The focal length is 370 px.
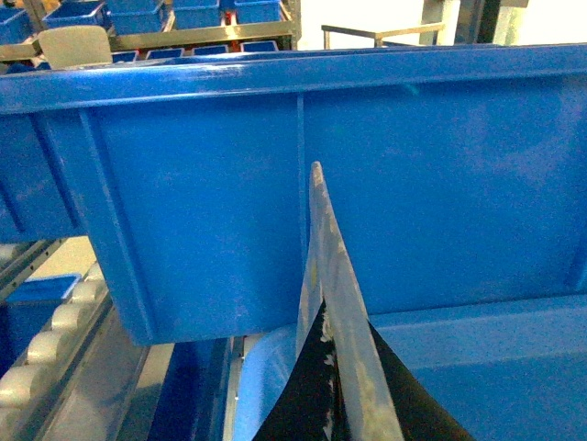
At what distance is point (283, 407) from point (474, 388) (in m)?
0.214

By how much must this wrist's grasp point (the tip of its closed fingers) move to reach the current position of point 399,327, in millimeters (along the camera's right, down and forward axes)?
(56, 41, 138)

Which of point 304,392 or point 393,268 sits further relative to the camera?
point 393,268

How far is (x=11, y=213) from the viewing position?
0.393 m

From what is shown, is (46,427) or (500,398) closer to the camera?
(500,398)

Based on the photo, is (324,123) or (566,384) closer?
(324,123)

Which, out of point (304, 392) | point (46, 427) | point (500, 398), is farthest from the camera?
point (46, 427)

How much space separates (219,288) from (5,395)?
0.598 ft

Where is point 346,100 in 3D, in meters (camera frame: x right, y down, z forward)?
(0.022, -0.062, 0.178)

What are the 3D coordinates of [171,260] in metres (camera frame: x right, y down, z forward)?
(-0.076, 0.019, 0.217)

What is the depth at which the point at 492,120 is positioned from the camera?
0.195 m

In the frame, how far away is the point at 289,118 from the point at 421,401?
14.5cm

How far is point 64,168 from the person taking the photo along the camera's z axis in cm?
18.2

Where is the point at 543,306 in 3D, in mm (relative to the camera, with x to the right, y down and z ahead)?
(166, 53, 249)

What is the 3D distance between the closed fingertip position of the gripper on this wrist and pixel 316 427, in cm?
4.2

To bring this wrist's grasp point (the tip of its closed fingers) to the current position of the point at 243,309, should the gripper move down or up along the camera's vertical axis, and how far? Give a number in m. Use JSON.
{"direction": "down", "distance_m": 0.029}

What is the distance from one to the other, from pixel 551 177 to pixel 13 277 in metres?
0.558

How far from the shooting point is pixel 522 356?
0.808 ft

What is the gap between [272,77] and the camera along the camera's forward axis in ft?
0.538

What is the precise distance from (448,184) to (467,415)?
13.9 centimetres

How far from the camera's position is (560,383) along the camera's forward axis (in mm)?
234

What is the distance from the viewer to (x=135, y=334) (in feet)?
0.769

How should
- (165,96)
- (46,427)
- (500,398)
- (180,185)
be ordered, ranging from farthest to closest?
(46,427) → (500,398) → (180,185) → (165,96)

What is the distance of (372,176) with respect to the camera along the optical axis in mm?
203

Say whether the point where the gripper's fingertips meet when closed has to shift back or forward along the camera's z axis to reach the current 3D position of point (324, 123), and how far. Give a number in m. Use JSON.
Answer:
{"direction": "forward", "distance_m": 0.082}

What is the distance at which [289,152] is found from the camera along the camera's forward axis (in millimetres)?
188

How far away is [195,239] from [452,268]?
0.537 feet
